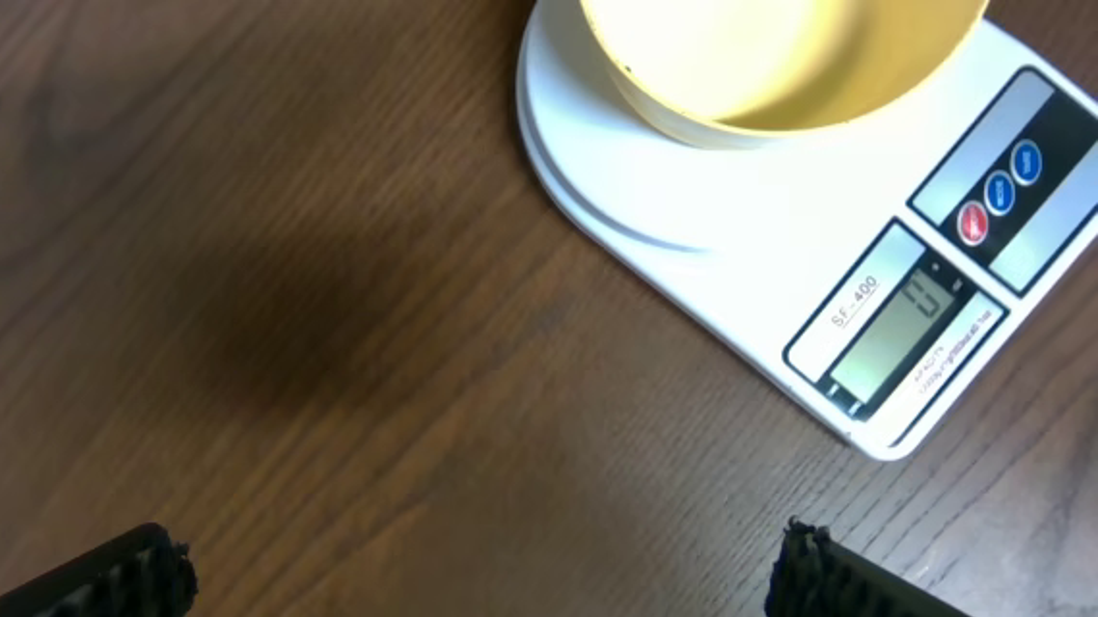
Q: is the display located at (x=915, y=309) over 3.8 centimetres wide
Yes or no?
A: no
